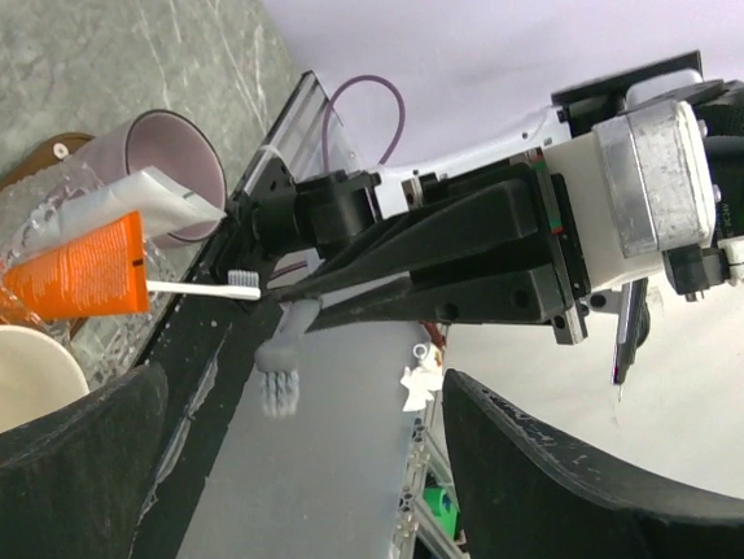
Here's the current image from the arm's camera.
### Quick one: lateral offset from the jaws to the white toothbrush at x=240, y=288? (Unit: meters) Tell me briefly.
Approximately 0.050 meters left.

### How much approach distance remains between the fingertips and the purple cup? (Unit: meters) Tell me briefly.
0.258 meters forward.

### How much more forward travel do the fingers need to be level with the white toothbrush at x=240, y=288? (Unit: meters) Tell me briefly.
Approx. 0.160 meters.

### distance left right from fingers to the purple cup? (Unit: meters) Tell me briefly.
Roughly 0.114 meters left for the purple cup.

